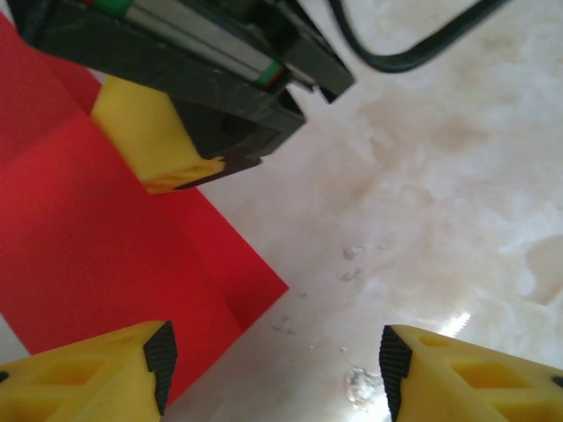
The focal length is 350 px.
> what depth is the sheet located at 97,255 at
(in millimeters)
127 mm
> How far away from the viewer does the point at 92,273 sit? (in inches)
5.0 in
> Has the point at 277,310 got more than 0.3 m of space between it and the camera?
no
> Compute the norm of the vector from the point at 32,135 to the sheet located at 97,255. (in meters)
0.052 m
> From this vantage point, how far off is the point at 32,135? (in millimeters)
130 mm
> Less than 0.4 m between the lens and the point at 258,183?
yes
